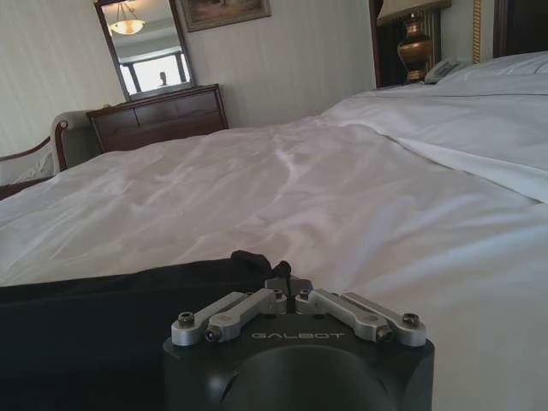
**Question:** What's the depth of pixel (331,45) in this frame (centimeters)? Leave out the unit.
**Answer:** 321.0

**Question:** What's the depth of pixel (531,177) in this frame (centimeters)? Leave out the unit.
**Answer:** 35.1

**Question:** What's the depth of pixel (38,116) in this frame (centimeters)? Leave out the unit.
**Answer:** 321.3

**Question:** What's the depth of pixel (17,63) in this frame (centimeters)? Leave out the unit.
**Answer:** 305.5

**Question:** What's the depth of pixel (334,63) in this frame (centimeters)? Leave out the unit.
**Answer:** 326.3

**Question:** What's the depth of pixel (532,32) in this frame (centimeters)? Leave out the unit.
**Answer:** 148.7

